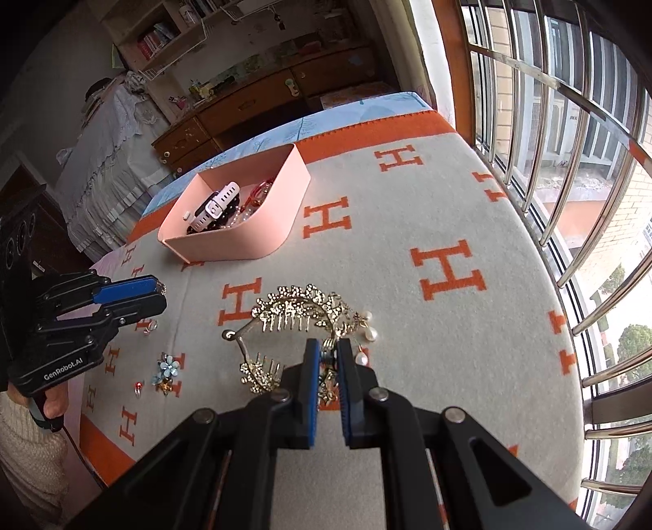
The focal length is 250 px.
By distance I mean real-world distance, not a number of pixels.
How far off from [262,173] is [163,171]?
1.300 meters

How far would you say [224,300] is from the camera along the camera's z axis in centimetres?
22.0

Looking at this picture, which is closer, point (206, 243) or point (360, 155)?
point (206, 243)

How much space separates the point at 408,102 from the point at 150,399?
535mm

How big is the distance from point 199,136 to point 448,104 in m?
1.080

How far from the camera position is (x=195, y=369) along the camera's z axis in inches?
7.53

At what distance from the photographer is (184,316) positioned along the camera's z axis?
23.0 cm

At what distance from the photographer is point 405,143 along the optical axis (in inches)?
9.81

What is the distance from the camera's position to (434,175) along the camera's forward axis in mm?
209

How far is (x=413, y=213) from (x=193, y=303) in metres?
0.231

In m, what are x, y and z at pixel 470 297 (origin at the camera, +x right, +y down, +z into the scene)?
(0.095, 0.011, 0.145)

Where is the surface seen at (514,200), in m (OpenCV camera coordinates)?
(0.523, -0.224, 0.526)

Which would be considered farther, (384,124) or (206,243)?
(384,124)

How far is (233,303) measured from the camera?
0.213 meters

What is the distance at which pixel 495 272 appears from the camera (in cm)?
14.5

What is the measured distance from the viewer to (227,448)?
62 mm

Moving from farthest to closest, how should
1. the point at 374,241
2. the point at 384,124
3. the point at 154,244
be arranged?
the point at 154,244 → the point at 384,124 → the point at 374,241
